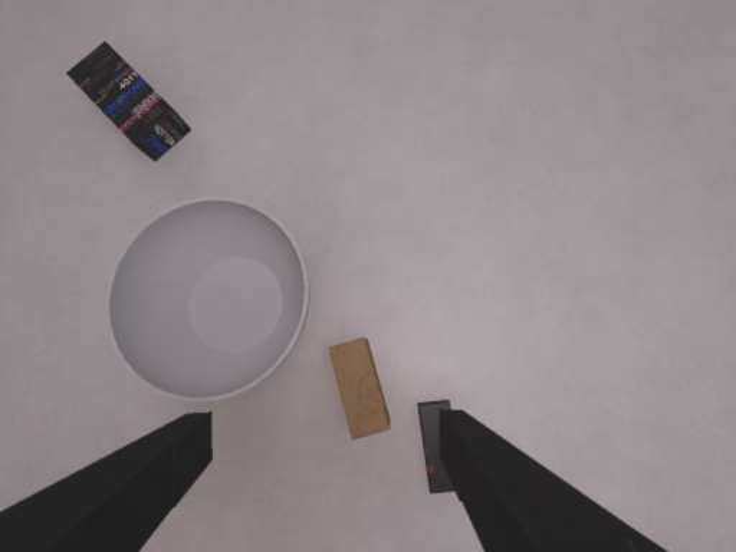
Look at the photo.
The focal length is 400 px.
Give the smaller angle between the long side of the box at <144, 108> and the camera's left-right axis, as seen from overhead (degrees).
Roughly 45 degrees.
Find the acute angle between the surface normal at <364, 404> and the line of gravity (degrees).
Roughly 0 degrees.
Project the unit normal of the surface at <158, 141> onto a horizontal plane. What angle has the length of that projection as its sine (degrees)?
Roughly 90 degrees.
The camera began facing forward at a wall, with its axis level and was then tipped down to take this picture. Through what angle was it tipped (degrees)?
Roughly 78 degrees.
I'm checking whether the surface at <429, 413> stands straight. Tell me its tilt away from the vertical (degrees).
Roughly 89 degrees.
